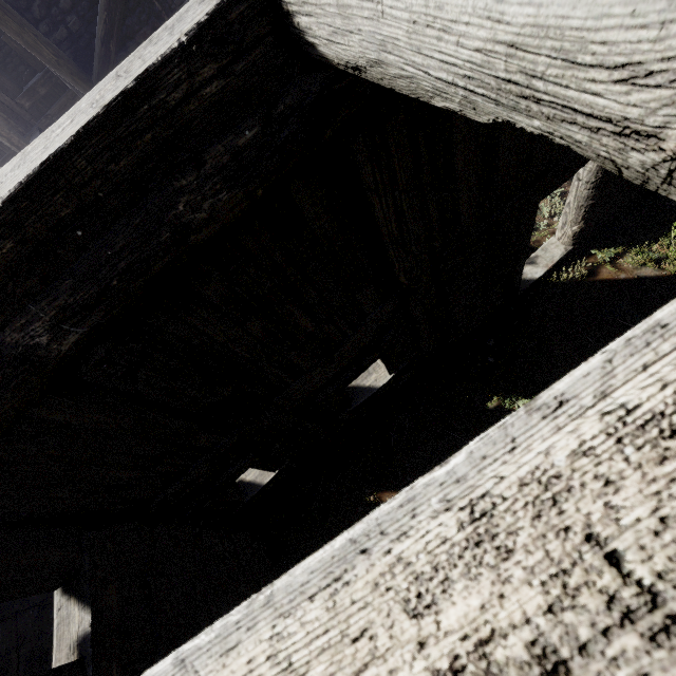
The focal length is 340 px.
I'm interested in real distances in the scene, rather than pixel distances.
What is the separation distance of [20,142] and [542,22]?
1219cm

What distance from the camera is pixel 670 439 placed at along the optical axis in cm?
34

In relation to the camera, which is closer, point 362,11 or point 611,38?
point 611,38

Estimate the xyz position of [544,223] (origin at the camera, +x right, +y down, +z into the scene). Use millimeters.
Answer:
(4016, -2229, 6574)

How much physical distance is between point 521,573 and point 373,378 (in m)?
5.21

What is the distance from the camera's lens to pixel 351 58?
128 cm

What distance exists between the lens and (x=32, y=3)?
720cm

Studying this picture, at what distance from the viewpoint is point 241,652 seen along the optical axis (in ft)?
1.37

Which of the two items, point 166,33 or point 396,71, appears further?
point 166,33

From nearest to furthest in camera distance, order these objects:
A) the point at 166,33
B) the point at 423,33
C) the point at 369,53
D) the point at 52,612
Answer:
the point at 423,33, the point at 369,53, the point at 166,33, the point at 52,612

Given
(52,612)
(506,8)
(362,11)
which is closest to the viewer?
(506,8)

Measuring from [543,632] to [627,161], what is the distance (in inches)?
34.1

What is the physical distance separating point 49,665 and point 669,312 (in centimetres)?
711

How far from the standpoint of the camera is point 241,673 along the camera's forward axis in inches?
16.1

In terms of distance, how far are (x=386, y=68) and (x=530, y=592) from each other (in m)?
1.43

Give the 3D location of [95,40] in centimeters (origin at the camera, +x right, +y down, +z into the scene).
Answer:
(-543, -666, 757)

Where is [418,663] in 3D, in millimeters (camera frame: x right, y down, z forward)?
(82, 329, 341)

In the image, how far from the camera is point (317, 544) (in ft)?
19.2

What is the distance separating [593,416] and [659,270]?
23.7 ft

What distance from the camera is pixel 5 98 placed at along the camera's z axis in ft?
31.2

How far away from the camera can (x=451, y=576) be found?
0.37 meters

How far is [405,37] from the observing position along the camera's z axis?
3.19 feet

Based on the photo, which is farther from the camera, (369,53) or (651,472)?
(369,53)
